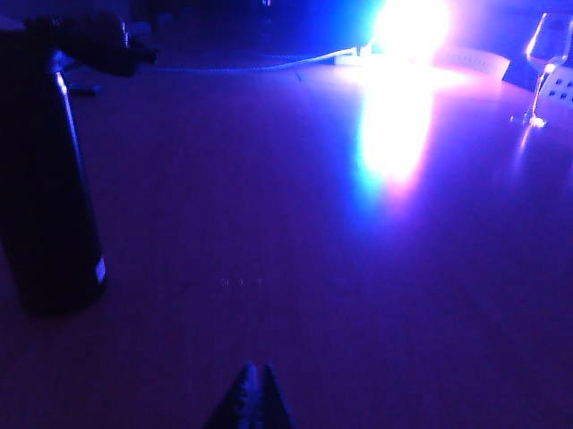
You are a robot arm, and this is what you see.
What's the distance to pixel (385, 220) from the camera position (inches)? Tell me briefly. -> Pixel (385, 220) lies at roughly 18.6 in from the camera.
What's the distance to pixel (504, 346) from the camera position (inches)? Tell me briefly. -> Pixel (504, 346) lies at roughly 12.0 in from the camera.
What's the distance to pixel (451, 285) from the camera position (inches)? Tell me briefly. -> Pixel (451, 285) lies at roughly 14.5 in from the camera.
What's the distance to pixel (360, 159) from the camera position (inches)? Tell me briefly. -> Pixel (360, 159) lies at roughly 25.4 in from the camera.
